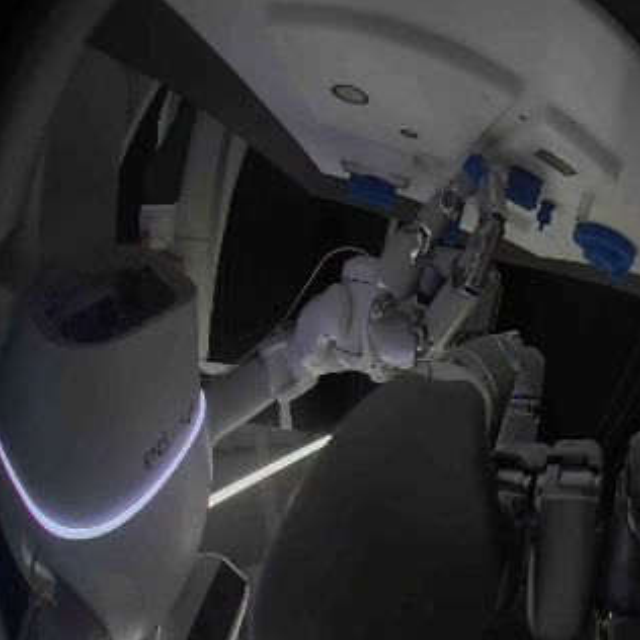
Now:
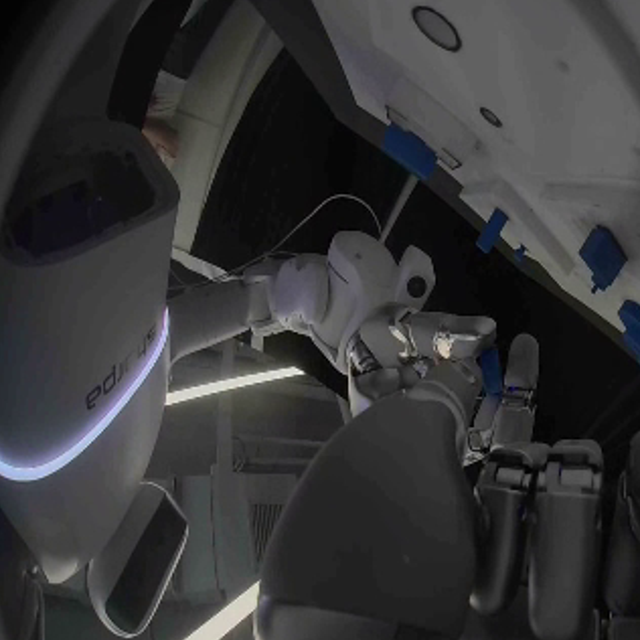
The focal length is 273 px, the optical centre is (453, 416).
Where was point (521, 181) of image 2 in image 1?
[457, 172]
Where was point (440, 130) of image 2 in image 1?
[384, 162]
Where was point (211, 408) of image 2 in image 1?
[255, 498]
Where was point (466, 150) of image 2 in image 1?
[409, 168]
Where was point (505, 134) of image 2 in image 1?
[422, 140]
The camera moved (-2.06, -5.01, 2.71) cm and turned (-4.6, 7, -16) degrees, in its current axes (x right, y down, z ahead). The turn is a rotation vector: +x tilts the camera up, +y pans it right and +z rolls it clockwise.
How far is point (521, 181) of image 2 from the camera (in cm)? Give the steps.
Same point in image 1: (457, 172)
Lens distortion: too large to triangulate
Depth by eye ≈ 17.5 cm
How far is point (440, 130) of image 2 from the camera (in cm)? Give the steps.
Same point in image 1: (384, 162)
Lens distortion: too large to triangulate
Depth by eye ≈ 15.4 cm
